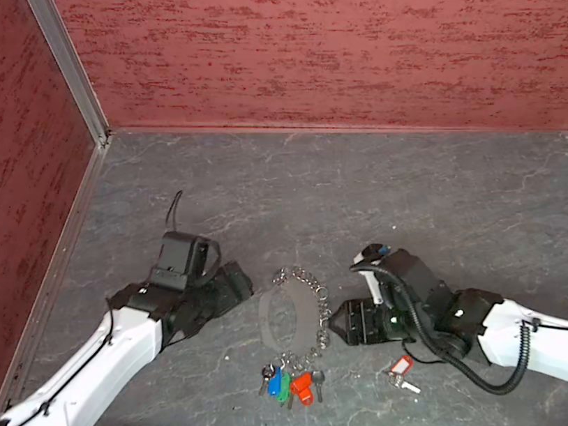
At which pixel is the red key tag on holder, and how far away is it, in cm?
(301, 385), 85.4 cm
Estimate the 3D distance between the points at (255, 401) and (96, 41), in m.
0.802
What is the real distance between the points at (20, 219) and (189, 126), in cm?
45.1
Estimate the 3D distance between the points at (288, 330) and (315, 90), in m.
0.551
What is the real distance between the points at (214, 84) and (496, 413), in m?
0.870
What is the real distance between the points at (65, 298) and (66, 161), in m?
0.315
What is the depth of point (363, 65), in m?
1.125
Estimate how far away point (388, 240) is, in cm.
104.2
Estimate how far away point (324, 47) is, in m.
1.079
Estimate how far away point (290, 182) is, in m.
1.150
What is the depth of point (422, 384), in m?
0.855
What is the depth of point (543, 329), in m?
0.545
